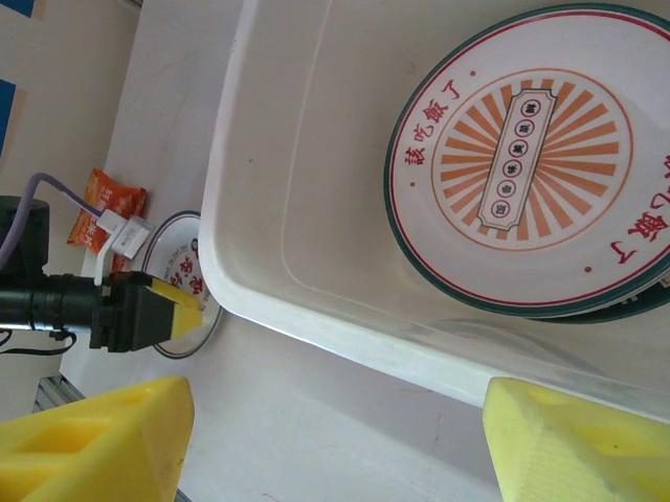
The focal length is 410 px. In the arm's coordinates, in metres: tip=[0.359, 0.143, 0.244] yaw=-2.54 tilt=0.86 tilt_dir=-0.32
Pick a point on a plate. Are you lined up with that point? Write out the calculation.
Plate: pixel (527, 183)
Where the gripper would land if lowered vertically: (427, 377)
Error right in the image ≈ 0.014 m
Error up in the image ≈ 0.100 m
Image right, in the arm's axes = (cos(yaw), sin(yaw)) = (cos(-2.54), sin(-2.54)) = (-0.824, -0.566)
Image up, in the arm's axes = (-sin(yaw), cos(yaw)) = (0.566, -0.824)
Move = error right × image right + error up × image up = 0.014 × (-0.824, -0.566) + 0.100 × (0.566, -0.824) = (0.045, -0.090) m
Target = tip + move = (0.359, 0.143) + (0.045, -0.090) = (0.404, 0.053) m
Length of the move = √(0.045² + (-0.090)²) = 0.101 m
Lined up (within 0.02 m)? 0.101 ≥ 0.02, so no
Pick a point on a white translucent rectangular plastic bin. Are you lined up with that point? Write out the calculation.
White translucent rectangular plastic bin: pixel (304, 258)
Where the gripper would land if lowered vertically: (427, 377)
Error right in the image ≈ -0.105 m
Error up in the image ≈ 0.057 m
Image right, in the arm's axes = (cos(yaw), sin(yaw)) = (cos(-2.54), sin(-2.54)) = (-0.824, -0.566)
Image up, in the arm's axes = (-sin(yaw), cos(yaw)) = (0.566, -0.824)
Move = error right × image right + error up × image up = -0.105 × (-0.824, -0.566) + 0.057 × (0.566, -0.824) = (0.119, 0.012) m
Target = tip + move = (0.359, 0.143) + (0.119, 0.012) = (0.478, 0.155) m
Length of the move = √(0.119² + 0.012²) = 0.120 m
Lined up (within 0.02 m)? 0.120 ≥ 0.02, so no
